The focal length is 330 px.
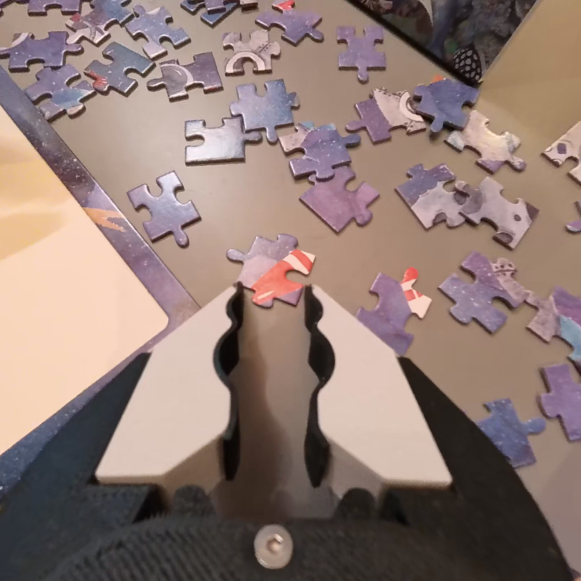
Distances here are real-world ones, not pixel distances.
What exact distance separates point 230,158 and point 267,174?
0.021m

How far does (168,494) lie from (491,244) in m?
0.176

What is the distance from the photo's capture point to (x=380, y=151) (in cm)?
18.6

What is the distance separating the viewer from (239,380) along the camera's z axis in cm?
14.2

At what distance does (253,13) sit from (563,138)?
19.2 centimetres

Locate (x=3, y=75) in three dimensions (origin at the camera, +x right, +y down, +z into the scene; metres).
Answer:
(-0.164, -0.121, 0.191)

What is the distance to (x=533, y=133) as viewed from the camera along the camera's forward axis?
7.62 inches

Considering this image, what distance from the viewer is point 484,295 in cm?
15.9

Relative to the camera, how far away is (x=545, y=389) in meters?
0.147

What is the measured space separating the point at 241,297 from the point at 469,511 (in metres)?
0.099

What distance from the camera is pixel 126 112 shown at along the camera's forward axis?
7.40 inches

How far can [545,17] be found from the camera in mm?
224

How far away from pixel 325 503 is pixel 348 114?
195 millimetres

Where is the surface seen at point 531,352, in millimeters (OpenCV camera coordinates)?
(107, 29, 152)

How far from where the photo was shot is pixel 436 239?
170 mm

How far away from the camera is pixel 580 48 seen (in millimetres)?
215

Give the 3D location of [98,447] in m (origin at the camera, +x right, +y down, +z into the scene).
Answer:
(-0.040, 0.032, 0.064)
